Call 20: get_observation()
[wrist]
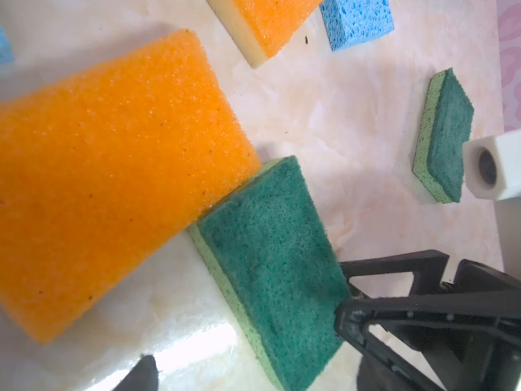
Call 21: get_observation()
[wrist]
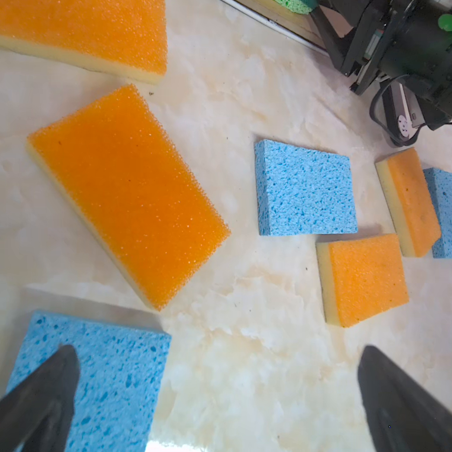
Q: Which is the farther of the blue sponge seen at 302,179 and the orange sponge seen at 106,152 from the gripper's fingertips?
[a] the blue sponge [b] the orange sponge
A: a
